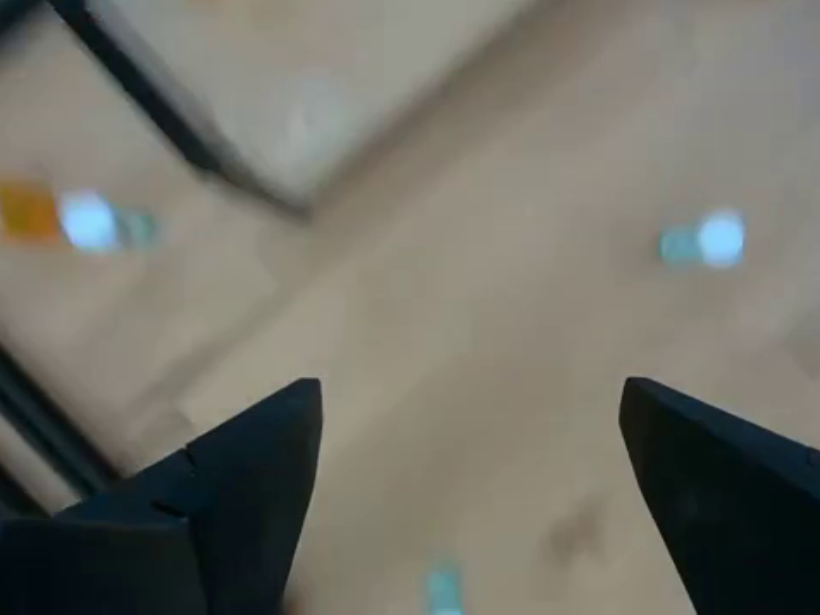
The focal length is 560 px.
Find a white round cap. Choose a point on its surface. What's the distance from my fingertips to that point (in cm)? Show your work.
Where the fingertips would meet: pixel (468, 409), depth: about 11.0 cm
White round cap: pixel (724, 224), depth: about 32.4 cm
Ahead = object depth - fingertip depth = 32.4 - 11.0 = 21.4 cm
Right of the fingertips: about 17.0 cm
Down from the fingertips: about -7.0 cm
Distance = sqrt(ahead^2 + right^2 + down^2) = sqrt(21.4^2 + 17.0^2 + (-7.0)^2) = 28.2 cm
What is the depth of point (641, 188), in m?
0.380
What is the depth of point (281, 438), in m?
0.084
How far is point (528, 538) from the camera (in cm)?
39.5
